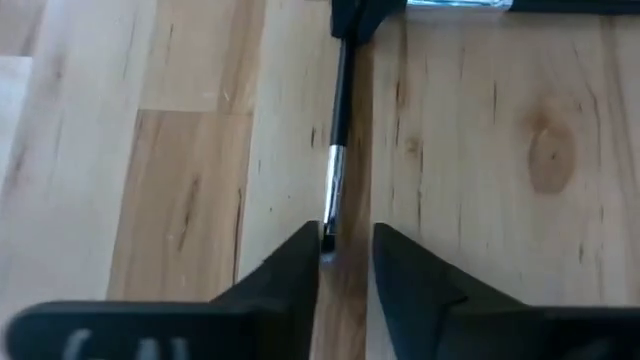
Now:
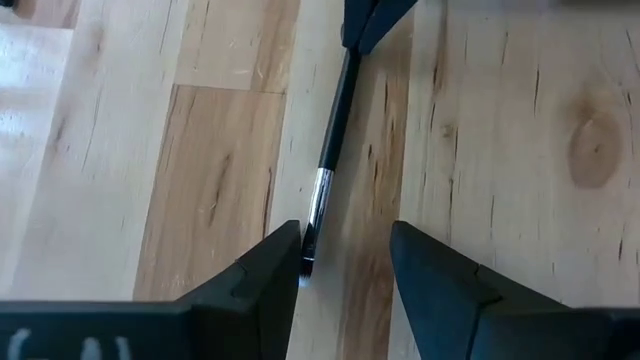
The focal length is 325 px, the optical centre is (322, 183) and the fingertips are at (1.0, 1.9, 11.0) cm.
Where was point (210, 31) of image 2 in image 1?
[175, 55]
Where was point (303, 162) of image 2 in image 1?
[272, 182]
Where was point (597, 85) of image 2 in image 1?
[551, 97]
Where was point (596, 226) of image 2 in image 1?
[557, 230]
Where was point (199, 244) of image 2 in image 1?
[169, 270]
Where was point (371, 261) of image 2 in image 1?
[344, 277]
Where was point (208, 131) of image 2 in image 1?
[176, 154]
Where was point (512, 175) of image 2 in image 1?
[476, 185]
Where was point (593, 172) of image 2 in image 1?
[551, 178]
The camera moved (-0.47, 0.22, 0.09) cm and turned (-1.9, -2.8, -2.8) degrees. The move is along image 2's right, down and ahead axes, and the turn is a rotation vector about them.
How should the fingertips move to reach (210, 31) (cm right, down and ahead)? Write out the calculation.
In image 1: (175, 55)
Lens distortion: small
Without the rotation = (175, 55) rotated by (1.9, 2.8, 2.8) degrees = (198, 38)
Shift in x = 198 − 210 = -12 px
Pixels from centre = 198 − 322 = -124 px
Depth = (focal length × move right − pixels from centre × move ahead) ÷ shift = (325 × (-0.47) − (-124) × 0.09) ÷ (-12) = (-152.75 − (-11.16)) ÷ (-12) = -141.59 ÷ (-12) = 11.8 cm
Right of the camera = (x − centre x) × depth ÷ focal length = (210 − 322) × 11.8 ÷ 325 = -4.1 cm
Down from the camera = (y − centre y) × depth ÷ focal length = (31 − 183) × 11.8 ÷ 325 = -5.5 cm
Offset = (right, down, depth) − fingertips = (-4.1, -5.5, 11.8) − (1.0, 1.9, 11.0) = (-5.1, -7.4, 0.8) cm
Would the fingertips close on that exact spot? no
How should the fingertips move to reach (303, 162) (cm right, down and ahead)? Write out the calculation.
In image 1: (272, 182)
Lens distortion: small
Without the rotation = (272, 182) rotated by (1.9, 2.8, 2.8) degrees = (288, 169)
Shift in x = 288 − 303 = -15 px
Pixels from centre = 288 − 322 = -34 px
Depth = (focal length × move right − pixels from centre × move ahead) ÷ shift = (325 × (-0.47) − (-34) × 0.09) ÷ (-15) = (-152.75 − (-3.06)) ÷ (-15) = -149.69 ÷ (-15) = 10.0 cm
Right of the camera = (x − centre x) × depth ÷ focal length = (303 − 322) × 10.0 ÷ 325 = -0.6 cm
Down from the camera = (y − centre y) × depth ÷ focal length = (162 − 183) × 10.0 ÷ 325 = -0.6 cm
Offset = (right, down, depth) − fingertips = (-0.6, -0.6, 10.0) − (1.0, 1.9, 11.0) = (-1.6, -2.5, -1.0) cm
Would the fingertips close on that exact spot? no
